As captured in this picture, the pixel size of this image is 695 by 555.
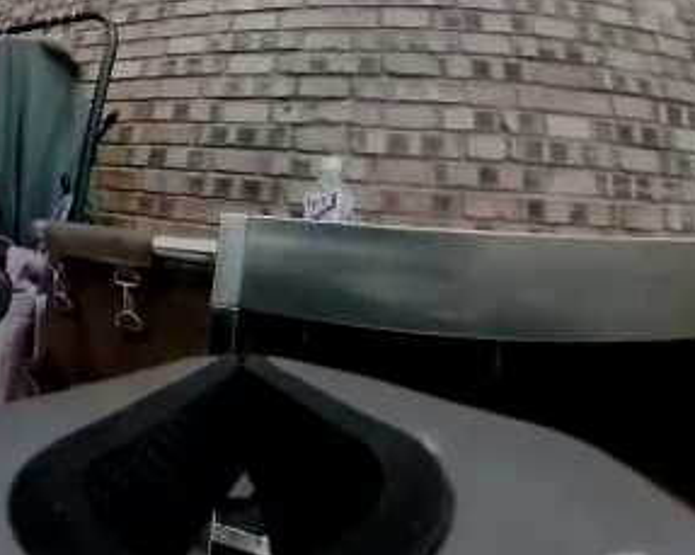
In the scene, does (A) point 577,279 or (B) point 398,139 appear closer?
(A) point 577,279

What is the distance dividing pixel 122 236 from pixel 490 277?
1.061 ft

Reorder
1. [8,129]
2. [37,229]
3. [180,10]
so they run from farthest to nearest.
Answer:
[180,10] > [8,129] > [37,229]

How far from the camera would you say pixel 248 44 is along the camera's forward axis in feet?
2.365

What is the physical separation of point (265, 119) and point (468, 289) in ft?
2.081

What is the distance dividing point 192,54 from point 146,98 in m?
0.165

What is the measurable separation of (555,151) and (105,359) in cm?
87.7

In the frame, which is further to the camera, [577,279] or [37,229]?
[37,229]

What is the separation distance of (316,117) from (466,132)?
0.321m

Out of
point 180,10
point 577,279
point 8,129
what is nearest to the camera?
point 577,279

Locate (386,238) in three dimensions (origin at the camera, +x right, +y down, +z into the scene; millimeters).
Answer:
(29, -28, 281)

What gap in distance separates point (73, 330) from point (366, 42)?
79.1 centimetres

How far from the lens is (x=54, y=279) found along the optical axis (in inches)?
12.94

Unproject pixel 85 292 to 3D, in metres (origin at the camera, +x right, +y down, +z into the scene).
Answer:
(-0.275, 0.030, 0.336)

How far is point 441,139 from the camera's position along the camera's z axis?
738 millimetres

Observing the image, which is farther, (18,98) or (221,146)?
(221,146)

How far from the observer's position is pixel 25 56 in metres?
0.383

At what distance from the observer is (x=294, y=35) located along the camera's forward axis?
71.8 centimetres

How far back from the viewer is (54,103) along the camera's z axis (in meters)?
0.512

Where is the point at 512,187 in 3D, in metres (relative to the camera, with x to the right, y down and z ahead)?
(0.344, -0.168, 0.744)

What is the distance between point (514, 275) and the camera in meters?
0.277

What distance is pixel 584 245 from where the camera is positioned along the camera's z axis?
0.272m

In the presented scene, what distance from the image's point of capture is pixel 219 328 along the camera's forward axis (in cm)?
29.9
